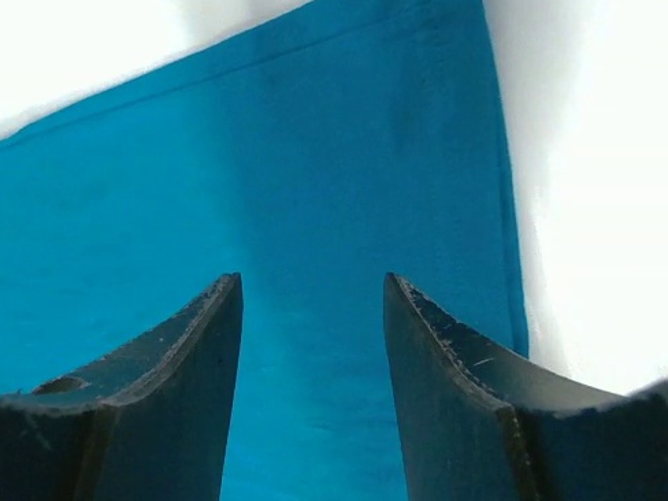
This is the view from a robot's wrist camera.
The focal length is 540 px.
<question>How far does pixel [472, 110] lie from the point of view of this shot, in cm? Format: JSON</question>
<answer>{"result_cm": 15.5}</answer>
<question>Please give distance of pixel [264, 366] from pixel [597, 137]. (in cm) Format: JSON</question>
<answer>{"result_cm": 15.5}</answer>
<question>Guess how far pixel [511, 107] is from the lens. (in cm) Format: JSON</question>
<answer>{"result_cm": 15.0}</answer>
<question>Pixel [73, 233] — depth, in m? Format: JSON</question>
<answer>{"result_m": 0.251}</answer>
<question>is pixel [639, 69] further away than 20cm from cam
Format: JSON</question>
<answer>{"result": false}</answer>
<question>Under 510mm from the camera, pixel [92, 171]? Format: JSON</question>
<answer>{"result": true}</answer>
